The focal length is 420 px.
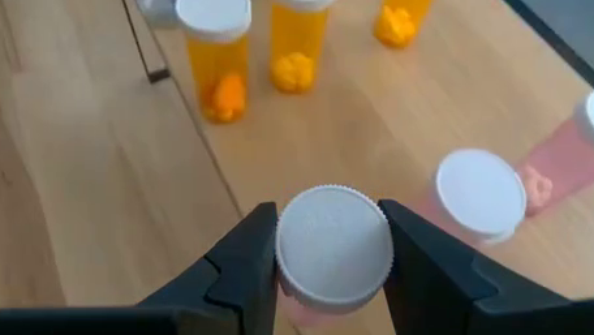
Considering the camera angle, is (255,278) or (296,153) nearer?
(255,278)

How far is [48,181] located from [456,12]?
0.315 metres

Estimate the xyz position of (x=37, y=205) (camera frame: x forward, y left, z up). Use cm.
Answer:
(31.6, 19.7, -2.9)

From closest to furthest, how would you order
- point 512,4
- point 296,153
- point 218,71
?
point 218,71 → point 296,153 → point 512,4

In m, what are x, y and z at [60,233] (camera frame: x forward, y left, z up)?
(0.308, 0.174, -0.049)

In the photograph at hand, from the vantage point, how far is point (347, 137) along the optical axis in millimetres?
196

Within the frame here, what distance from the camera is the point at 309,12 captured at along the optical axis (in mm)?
155

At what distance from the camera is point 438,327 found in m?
0.071

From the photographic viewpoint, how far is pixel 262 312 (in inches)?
3.04

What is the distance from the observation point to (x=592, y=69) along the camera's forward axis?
1603 millimetres

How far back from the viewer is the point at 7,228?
0.306 metres

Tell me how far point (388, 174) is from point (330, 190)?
0.323ft

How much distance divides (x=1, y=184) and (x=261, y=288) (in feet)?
1.084

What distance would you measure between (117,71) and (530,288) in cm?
38.6

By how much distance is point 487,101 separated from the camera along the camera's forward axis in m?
0.213

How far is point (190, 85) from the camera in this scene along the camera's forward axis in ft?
0.664

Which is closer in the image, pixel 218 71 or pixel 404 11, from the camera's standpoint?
pixel 218 71

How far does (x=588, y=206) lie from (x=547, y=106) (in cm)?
5.5

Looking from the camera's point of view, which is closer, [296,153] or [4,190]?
[296,153]

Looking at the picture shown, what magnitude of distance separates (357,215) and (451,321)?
33mm

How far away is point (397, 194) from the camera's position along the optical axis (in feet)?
0.610

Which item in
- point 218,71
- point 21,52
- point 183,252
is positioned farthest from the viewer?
point 21,52

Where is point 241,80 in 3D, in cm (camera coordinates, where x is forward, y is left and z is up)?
(17.7, 2.4, 3.7)
